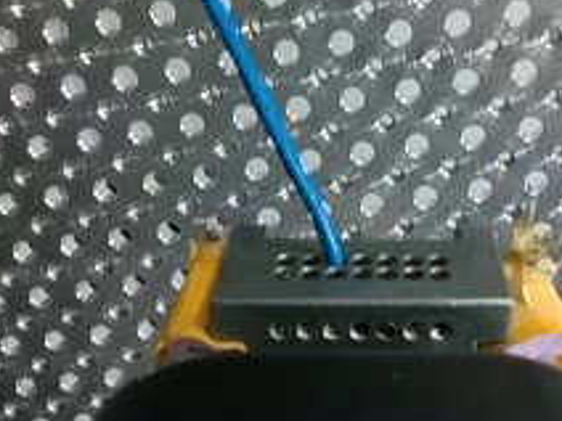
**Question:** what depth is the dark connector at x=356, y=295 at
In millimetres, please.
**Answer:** ~116mm

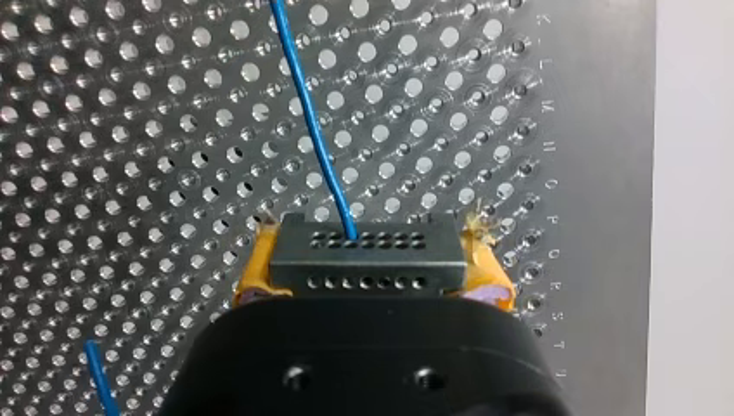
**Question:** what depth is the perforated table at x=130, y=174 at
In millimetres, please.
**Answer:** ~295mm

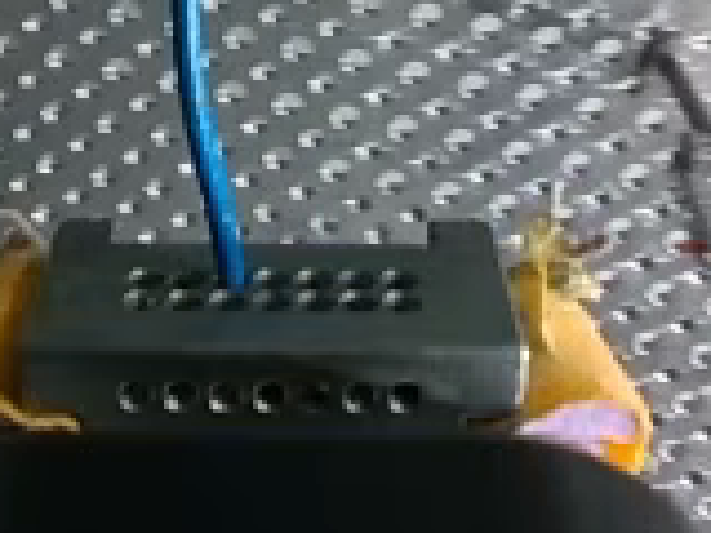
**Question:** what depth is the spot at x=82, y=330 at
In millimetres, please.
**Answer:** ~112mm

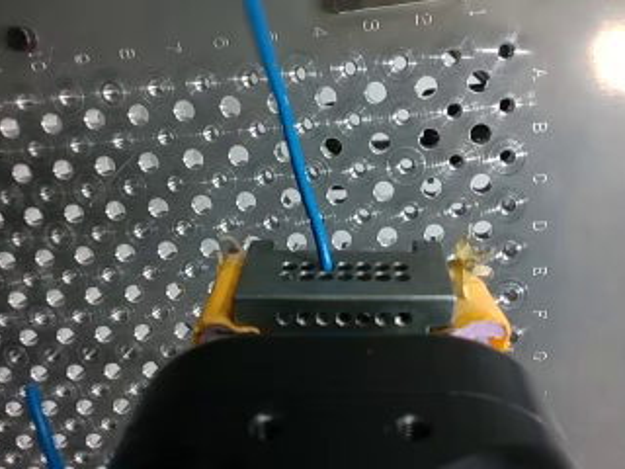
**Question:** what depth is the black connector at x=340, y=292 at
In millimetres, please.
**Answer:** ~112mm

